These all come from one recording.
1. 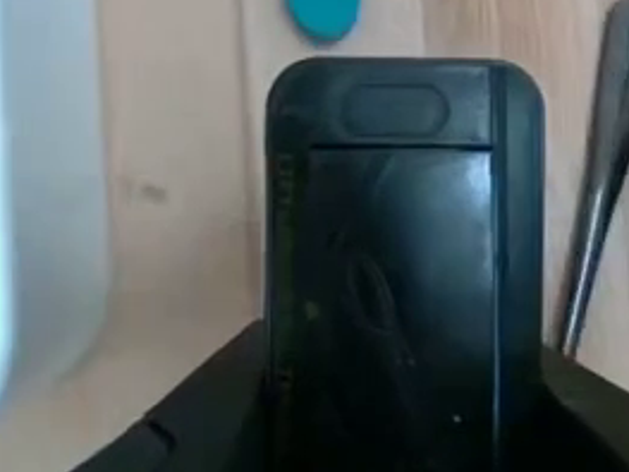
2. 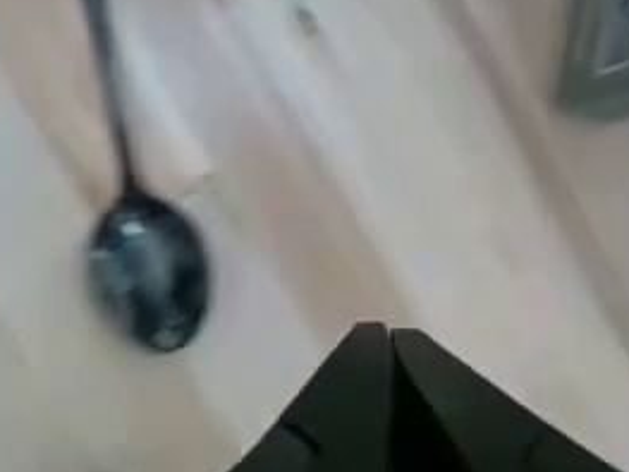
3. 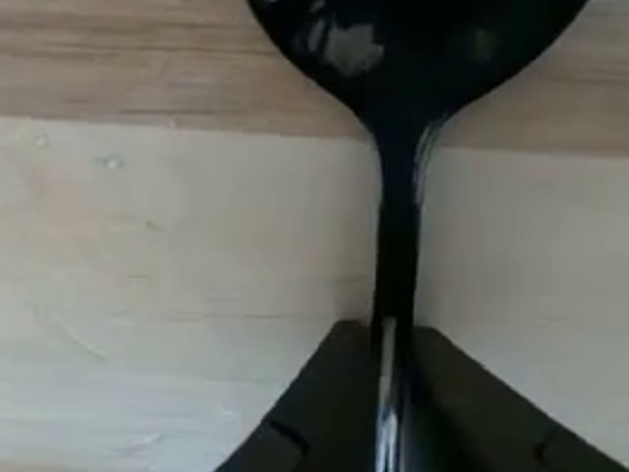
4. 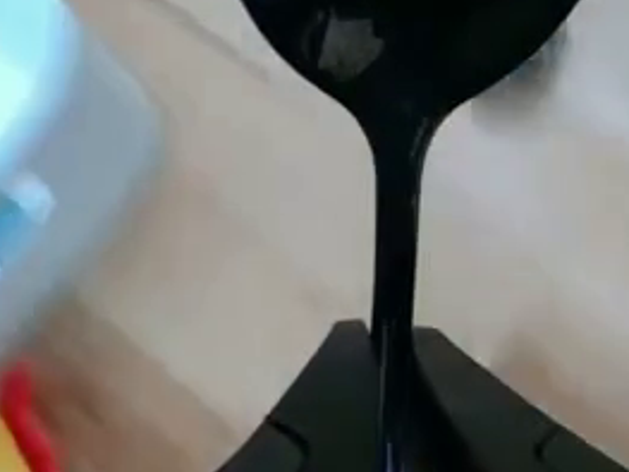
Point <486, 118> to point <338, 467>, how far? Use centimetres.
18.7 cm.
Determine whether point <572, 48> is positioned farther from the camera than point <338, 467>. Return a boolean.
True
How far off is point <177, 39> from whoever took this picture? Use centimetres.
25.9 cm.
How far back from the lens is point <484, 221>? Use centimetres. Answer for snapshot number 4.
23.4 cm.
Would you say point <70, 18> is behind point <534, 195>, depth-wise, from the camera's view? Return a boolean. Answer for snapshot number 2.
False
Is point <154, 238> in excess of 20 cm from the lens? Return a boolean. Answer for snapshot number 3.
False
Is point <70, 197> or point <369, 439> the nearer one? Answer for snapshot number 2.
Point <369, 439>.
